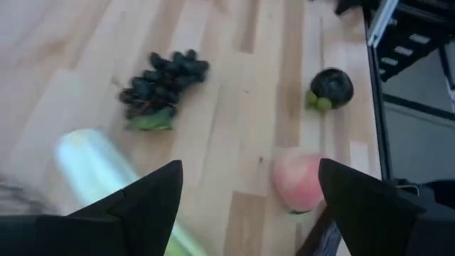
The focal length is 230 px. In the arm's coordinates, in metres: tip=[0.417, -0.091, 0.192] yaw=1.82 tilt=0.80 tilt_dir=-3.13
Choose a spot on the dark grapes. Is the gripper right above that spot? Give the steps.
Dark grapes: at (163, 77)
Spot straight below the gripper: (201, 209)
Offset right in the picture ≈ -0.061 m
Offset up in the picture ≈ 0.154 m
Picture right, in the arm's axes = (cos(yaw), sin(yaw)) = (cos(1.82), sin(1.82)) = (-0.247, 0.969)
Picture up, in the arm's axes = (-sin(yaw), cos(yaw)) = (-0.969, -0.247)
Move = offset right × picture right + offset up × picture up = -0.061 × (-0.247, 0.969) + 0.154 × (-0.969, -0.247) = (-0.134, -0.097) m
Target = tip + move = (0.417, -0.091) + (-0.134, -0.097) = (0.283, -0.188) m
Distance to move = √((-0.134)² + (-0.097)²) = 0.165 m
Lined up (within 0.02 m)? 0.165 ≥ 0.02, so no
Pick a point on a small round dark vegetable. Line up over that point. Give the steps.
Small round dark vegetable: at (330, 86)
Spot straight below the gripper: (201, 209)
Offset right in the picture ≈ 0.176 m
Offset up in the picture ≈ 0.169 m
Picture right, in the arm's axes = (cos(yaw), sin(yaw)) = (cos(1.82), sin(1.82)) = (-0.247, 0.969)
Picture up, in the arm's axes = (-sin(yaw), cos(yaw)) = (-0.969, -0.247)
Move = offset right × picture right + offset up × picture up = 0.176 × (-0.247, 0.969) + 0.169 × (-0.969, -0.247) = (-0.207, 0.129) m
Target = tip + move = (0.417, -0.091) + (-0.207, 0.129) = (0.210, 0.038) m
Distance to move = √((-0.207)² + 0.129²) = 0.244 m
Lined up before moving (within 0.02 m)? 0.244 ≥ 0.02, so no
